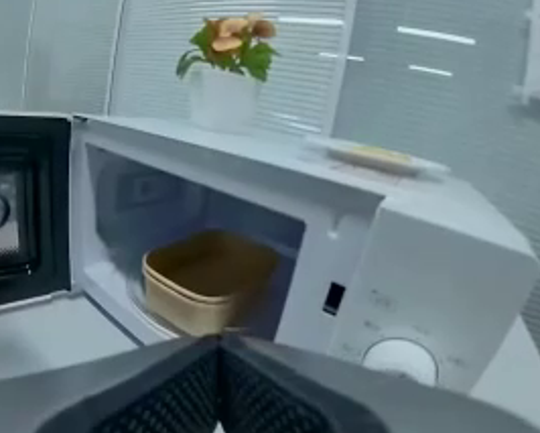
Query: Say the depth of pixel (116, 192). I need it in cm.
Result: Roughly 40.7 cm.
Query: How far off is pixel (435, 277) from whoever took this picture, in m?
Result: Looks like 0.140 m.
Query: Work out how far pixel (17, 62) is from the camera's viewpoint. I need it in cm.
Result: Maybe 165.4 cm.
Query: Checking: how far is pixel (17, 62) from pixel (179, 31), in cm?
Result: ~168.4 cm
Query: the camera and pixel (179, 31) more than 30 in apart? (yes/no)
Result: yes
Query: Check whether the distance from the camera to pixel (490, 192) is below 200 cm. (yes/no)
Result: yes
